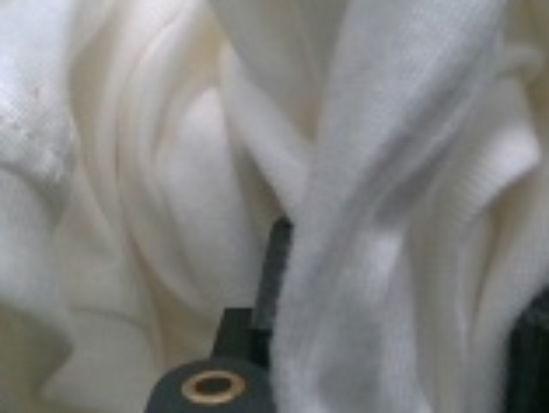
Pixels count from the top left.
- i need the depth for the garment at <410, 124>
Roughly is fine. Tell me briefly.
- It's 7 cm away.
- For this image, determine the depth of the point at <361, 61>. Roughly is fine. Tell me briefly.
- I'd estimate 7 cm.
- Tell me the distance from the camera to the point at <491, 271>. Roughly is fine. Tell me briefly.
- Somewhere near 8 cm.
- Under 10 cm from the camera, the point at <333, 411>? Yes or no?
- yes
